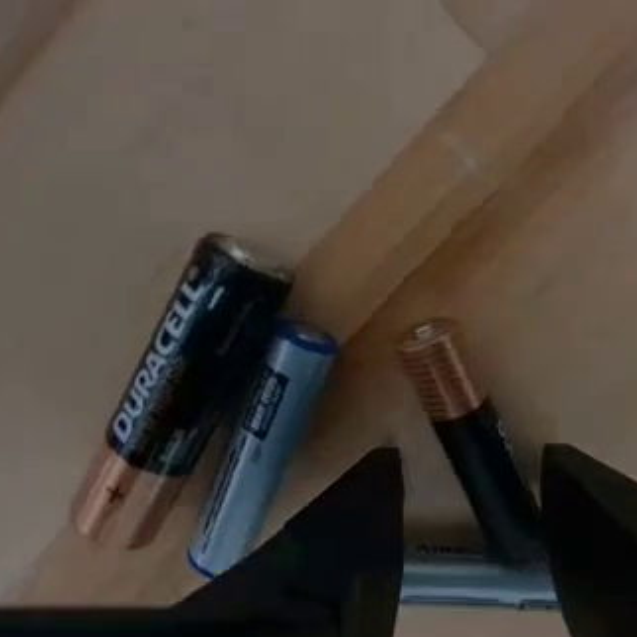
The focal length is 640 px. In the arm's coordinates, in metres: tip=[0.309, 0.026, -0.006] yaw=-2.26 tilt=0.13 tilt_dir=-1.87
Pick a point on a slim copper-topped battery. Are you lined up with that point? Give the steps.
Slim copper-topped battery: pixel (461, 440)
Going straight down, the gripper lands at: (467, 473)
Gap right in the picture ≈ -0.003 m
Gap up in the picture ≈ 0.010 m
Picture right, in the arm's axes = (cos(yaw), sin(yaw)) = (cos(-2.26), sin(-2.26)) = (-0.636, -0.772)
Picture up, in the arm's axes = (-sin(yaw), cos(yaw)) = (0.772, -0.636)
Move = gap right × picture right + gap up × picture up = -0.003 × (-0.636, -0.772) + 0.010 × (0.772, -0.636) = (0.010, -0.004) m
Goal = tip + move = (0.309, 0.026) + (0.010, -0.004) = (0.319, 0.022) m
Distance to move = √(0.010² + (-0.004)²) = 0.011 m
Lined up (within 0.02 m)? 0.011 < 0.02, so yes
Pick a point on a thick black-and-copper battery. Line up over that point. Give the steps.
Thick black-and-copper battery: pixel (167, 386)
Going straight down, the gripper lands at: (467, 473)
Gap right in the picture ≈ -0.044 m
Gap up in the picture ≈ 0.022 m
Picture right, in the arm's axes = (cos(yaw), sin(yaw)) = (cos(-2.26), sin(-2.26)) = (-0.636, -0.772)
Picture up, in the arm's axes = (-sin(yaw), cos(yaw)) = (0.772, -0.636)
Move = gap right × picture right + gap up × picture up = -0.044 × (-0.636, -0.772) + 0.022 × (0.772, -0.636) = (0.045, 0.020) m
Goal = tip + move = (0.309, 0.026) + (0.045, 0.020) = (0.354, 0.046) m
Distance to move = √(0.045² + 0.020²) = 0.049 m
Lined up already (within 0.02 m)? 0.049 ≥ 0.02, so no
